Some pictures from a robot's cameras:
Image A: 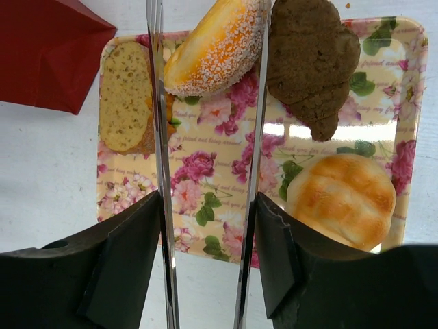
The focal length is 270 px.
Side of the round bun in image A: right.
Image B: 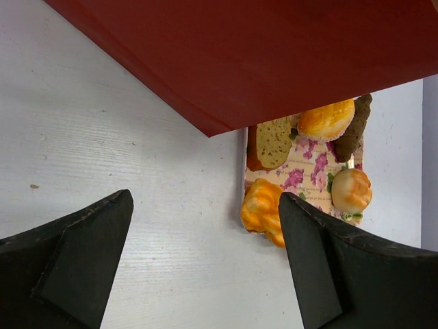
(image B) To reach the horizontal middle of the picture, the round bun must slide left.
